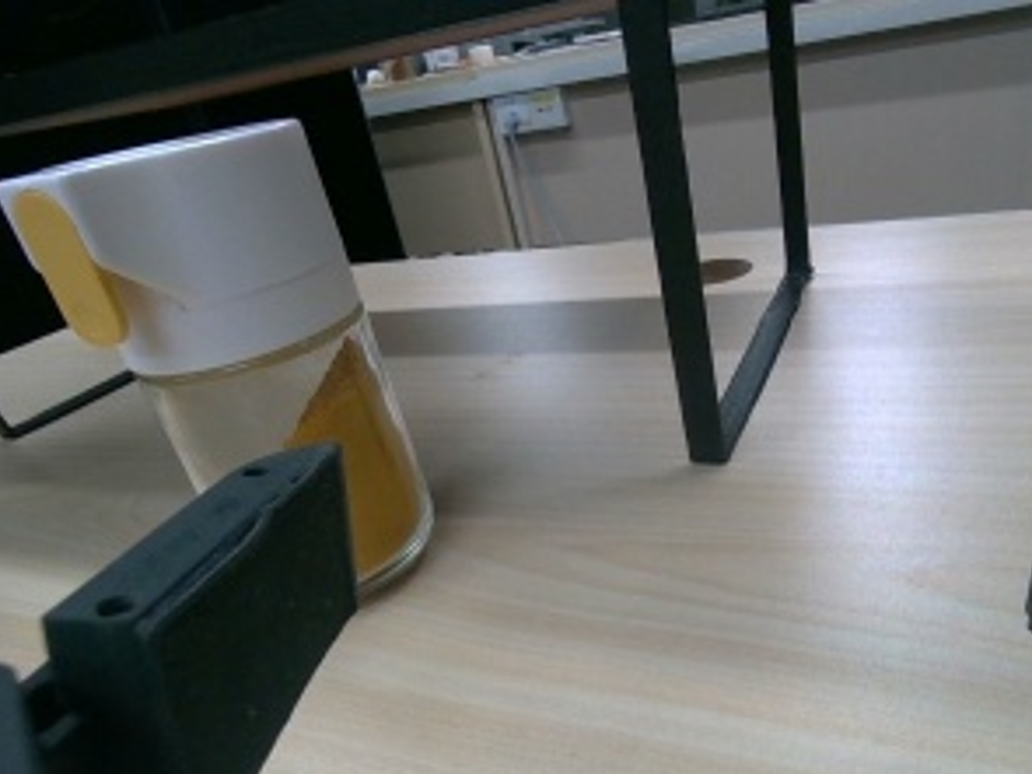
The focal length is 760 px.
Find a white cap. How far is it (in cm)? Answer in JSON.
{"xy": [180, 236], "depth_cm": 13.5}
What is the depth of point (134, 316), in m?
0.139
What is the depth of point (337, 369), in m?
0.163
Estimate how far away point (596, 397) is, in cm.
27.2
